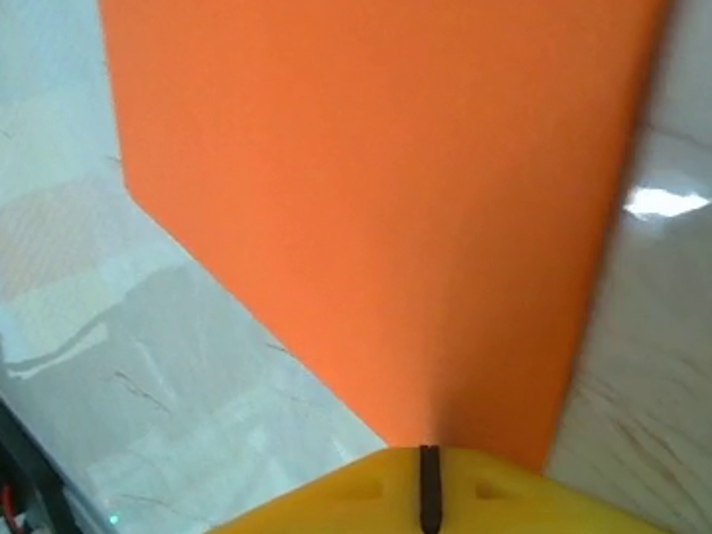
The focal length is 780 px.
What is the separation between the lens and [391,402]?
100mm

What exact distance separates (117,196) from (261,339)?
0.048 meters

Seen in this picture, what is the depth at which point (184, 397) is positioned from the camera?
6.65 inches

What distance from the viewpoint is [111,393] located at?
0.221 meters

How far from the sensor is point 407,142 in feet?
0.250

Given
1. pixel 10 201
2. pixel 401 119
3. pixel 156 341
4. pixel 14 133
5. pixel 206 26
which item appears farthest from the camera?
pixel 10 201

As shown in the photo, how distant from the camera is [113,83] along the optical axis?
13.1cm

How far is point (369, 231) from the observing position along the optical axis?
8.8 centimetres

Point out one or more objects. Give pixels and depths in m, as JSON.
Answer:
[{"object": "sheet", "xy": [391, 60], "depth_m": 0.073}]

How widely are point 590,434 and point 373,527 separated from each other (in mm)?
22

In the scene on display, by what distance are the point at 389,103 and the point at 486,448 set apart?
4.0 centimetres

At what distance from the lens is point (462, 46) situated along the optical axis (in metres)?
0.065

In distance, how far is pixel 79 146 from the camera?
0.522 feet

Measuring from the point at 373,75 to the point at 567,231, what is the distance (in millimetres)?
26

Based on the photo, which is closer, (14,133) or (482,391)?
(482,391)

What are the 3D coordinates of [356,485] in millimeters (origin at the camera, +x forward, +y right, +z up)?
(82, 0, -22)

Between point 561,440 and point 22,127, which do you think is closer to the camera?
point 561,440

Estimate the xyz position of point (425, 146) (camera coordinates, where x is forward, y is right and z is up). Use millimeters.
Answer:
(74, 7, 12)
